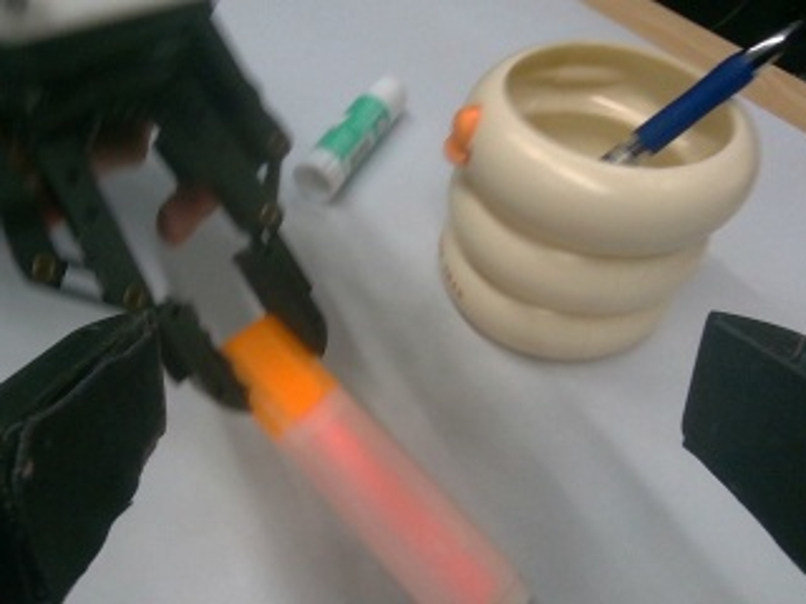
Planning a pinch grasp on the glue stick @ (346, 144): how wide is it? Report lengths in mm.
22 millimetres
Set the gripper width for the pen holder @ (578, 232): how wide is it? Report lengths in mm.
102 millimetres
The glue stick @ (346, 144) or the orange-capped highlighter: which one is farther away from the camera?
the glue stick
